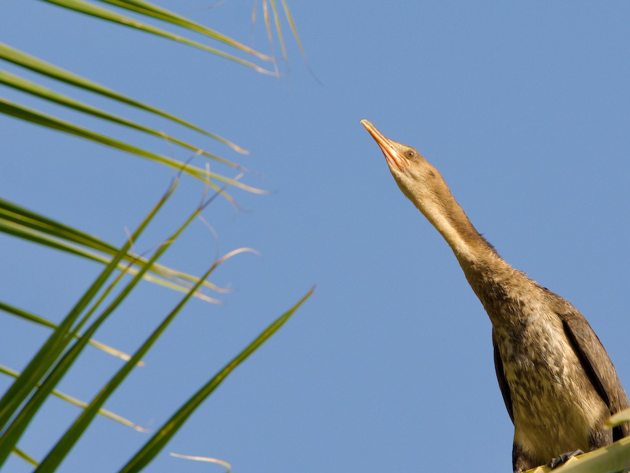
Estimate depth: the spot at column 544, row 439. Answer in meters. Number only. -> 1.40
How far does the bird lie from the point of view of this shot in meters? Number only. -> 1.41
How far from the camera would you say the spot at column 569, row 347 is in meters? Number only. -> 1.40
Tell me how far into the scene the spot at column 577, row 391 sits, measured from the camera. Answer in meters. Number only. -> 1.37
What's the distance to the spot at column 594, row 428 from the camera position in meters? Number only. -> 1.37
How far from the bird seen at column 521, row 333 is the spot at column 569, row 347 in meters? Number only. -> 0.05
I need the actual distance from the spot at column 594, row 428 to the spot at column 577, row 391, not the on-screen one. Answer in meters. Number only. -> 0.04
